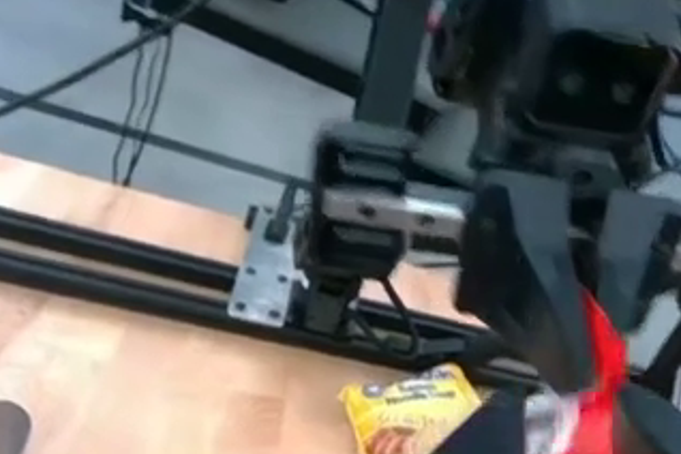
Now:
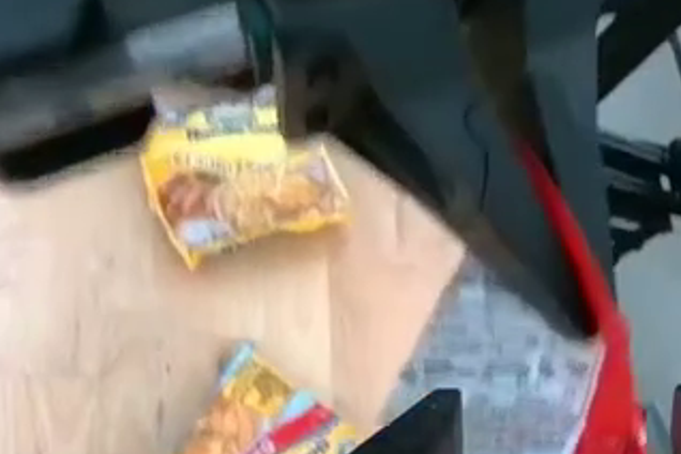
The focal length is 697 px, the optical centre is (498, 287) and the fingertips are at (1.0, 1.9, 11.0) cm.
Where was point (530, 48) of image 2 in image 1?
[600, 243]
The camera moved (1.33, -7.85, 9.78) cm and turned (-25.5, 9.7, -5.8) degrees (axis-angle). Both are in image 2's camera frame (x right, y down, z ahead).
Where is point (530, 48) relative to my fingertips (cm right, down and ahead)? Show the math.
Same point in image 1: (600, 243)
Lens distortion: small
With the camera's turn undone = (600, 243) rotated by (25.5, -9.7, 5.8) degrees = (507, -92)
Disparity in y = -92 − 48 = -140 px
Pixels from centre = -92 − 287 = -379 px
Depth = (focal length × move down − pixels from centre × move ahead) ÷ disparity = (697 × (-7.85) − (-379) × 9.78) ÷ (-140) = (-5471.45 − (-3706.62)) ÷ (-140) = -1764.83 ÷ (-140) = 12.6 cm
Right of the camera = (x − centre x) × depth ÷ focal length = (530 − 498) × 12.6 ÷ 697 = 0.6 cm
Down from the camera = (y − centre y) × depth ÷ focal length = (48 − 287) × 12.6 ÷ 697 = -4.3 cm
From the fingertips = (right, down, depth) − fingertips = (0.6, -4.3, 12.6) − (1.0, 1.9, 11.0) = (-0.4, -6.2, 1.6) cm
Would closing now pinch that exact spot? no
